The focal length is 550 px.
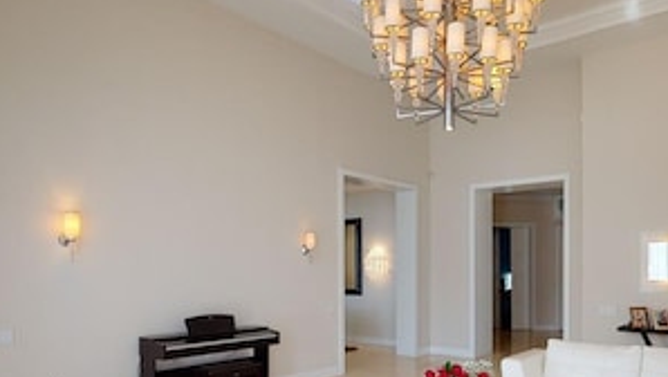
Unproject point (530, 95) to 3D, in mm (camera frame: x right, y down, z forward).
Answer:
(2703, -1214, 7664)

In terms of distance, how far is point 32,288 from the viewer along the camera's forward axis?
4.30 m

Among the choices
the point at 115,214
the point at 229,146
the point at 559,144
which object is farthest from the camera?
the point at 559,144

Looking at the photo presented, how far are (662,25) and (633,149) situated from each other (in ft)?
4.13

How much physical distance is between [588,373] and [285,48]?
15.3 ft

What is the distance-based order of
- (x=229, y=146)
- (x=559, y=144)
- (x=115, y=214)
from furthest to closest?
(x=559, y=144) > (x=229, y=146) > (x=115, y=214)

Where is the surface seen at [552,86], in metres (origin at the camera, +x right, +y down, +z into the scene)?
(2.94, -1.30, 7.48)

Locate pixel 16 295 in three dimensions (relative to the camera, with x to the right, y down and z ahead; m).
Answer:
(-2.34, 0.82, 4.20)

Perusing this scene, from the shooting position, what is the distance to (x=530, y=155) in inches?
299

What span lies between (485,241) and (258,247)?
3805 mm

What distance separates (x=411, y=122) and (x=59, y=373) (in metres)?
5.69

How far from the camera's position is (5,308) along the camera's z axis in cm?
412

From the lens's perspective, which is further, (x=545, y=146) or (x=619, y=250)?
(x=545, y=146)

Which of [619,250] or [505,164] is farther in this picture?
[505,164]

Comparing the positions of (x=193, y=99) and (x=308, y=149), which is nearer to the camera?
(x=193, y=99)

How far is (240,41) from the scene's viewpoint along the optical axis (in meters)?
6.12

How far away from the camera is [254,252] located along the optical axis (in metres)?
5.96

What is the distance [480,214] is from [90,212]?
5432 millimetres

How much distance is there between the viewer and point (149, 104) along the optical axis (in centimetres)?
522

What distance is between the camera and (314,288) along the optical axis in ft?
21.6

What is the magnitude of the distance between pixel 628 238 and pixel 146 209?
5.05 m

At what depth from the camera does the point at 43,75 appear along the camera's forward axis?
4.56 meters

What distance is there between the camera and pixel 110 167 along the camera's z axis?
4.89 metres
